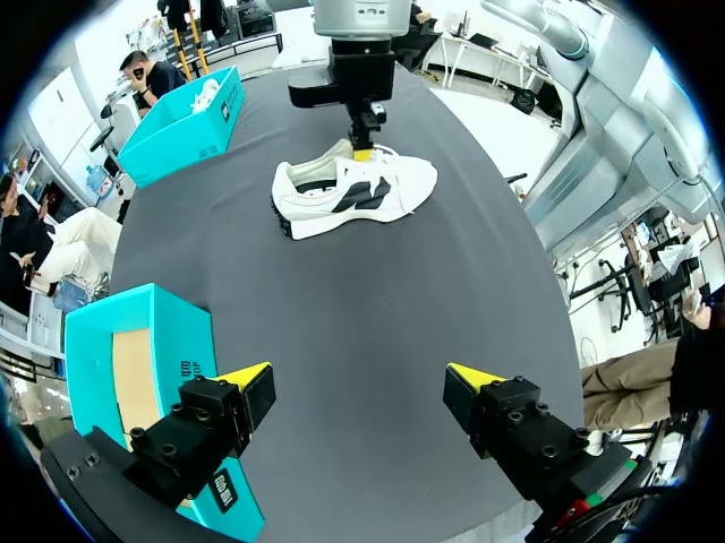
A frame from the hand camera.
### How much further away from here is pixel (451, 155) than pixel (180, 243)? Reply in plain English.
Behind pixel (180, 243), at a greater camera distance, sits pixel (451, 155), by 12.1 centimeters.

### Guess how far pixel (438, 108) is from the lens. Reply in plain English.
The depth of pixel (438, 108) is 58.1 centimeters.

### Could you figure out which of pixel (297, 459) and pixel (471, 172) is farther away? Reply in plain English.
Of pixel (297, 459) and pixel (471, 172), the camera is farther from pixel (471, 172).

